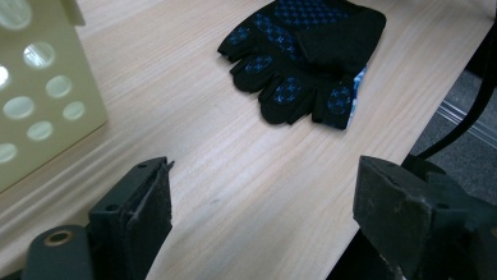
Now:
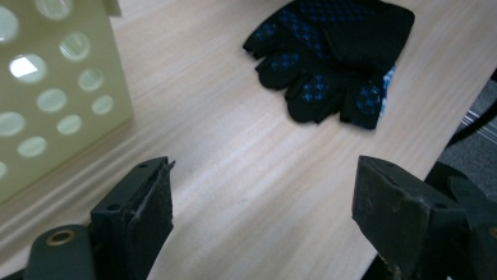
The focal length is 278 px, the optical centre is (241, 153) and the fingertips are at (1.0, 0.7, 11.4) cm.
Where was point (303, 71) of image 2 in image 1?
[276, 74]
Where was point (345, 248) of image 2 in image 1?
[314, 245]
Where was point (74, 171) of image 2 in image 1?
[49, 177]
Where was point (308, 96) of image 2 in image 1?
[280, 98]
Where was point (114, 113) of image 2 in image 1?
[87, 118]
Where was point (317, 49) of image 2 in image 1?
[290, 51]
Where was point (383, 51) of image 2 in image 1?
[354, 53]
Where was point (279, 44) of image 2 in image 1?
[252, 47]
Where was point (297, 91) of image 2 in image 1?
[270, 93]
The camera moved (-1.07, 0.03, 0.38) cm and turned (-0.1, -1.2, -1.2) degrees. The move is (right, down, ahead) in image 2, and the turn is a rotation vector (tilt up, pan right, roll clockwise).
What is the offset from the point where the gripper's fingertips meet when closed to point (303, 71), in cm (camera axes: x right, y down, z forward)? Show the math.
In image 1: (276, 74)
Lens distortion: small
Without the rotation = (276, 74) rotated by (0.1, 1.2, 1.2) degrees = (284, 74)
Parallax in x = 284 − 303 = -19 px
Pixels from centre = 284 − 241 = 43 px
Depth = (focal length × move right − pixels from centre × move ahead) / parallax = (278 × (-1.07) − 43 × 0.38) / (-19) = (-297.46 − 16.34) / (-19) = -313.8 / (-19) = 16.5 cm
Right of the camera = (x − centre x) × depth / focal length = (303 − 241) × 16.5 / 278 = 3.7 cm
Down from the camera = (y − centre y) × depth / focal length = (71 − 153) × 16.5 / 278 = -4.9 cm
From the fingertips = (right, down, depth) − fingertips = (3.7, -4.9, 16.5) − (1.0, 0.7, 11.4) = (2.7, -5.6, 5.1) cm
Between the fingers? no
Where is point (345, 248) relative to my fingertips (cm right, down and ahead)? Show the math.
In image 1: (314, 245)
Lens distortion: small
Without the rotation = (314, 245) rotated by (0.1, 1.2, 1.2) degrees = (318, 247)
Parallax in x = 318 − 345 = -27 px
Pixels from centre = 318 − 241 = 77 px
Depth = (focal length × move right − pixels from centre × move ahead) / parallax = (278 × (-1.07) − 77 × 0.38) / (-27) = (-297.46 − 29.26) / (-27) = -326.72 / (-27) = 12.1 cm
Right of the camera = (x − centre x) × depth / focal length = (345 − 241) × 12.1 / 278 = 4.5 cm
Down from the camera = (y − centre y) × depth / focal length = (248 − 153) × 12.1 / 278 = 4.1 cm
From the fingertips = (right, down, depth) − fingertips = (4.5, 4.1, 12.1) − (1.0, 0.7, 11.4) = (3.5, 3.4, 0.7) cm
Between the fingers? no
